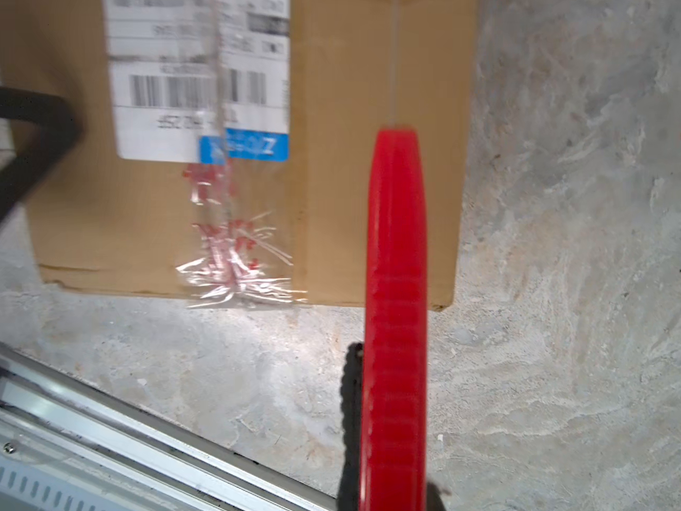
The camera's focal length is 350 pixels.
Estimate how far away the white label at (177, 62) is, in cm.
14.7
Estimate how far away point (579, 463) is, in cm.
33.6
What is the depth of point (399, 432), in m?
0.057
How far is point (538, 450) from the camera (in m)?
0.333
